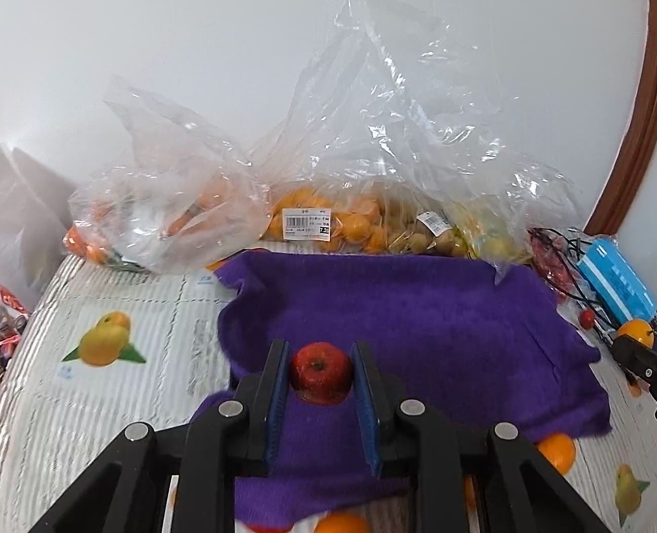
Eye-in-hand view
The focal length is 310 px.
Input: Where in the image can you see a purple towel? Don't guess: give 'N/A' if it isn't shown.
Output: <401, 304>
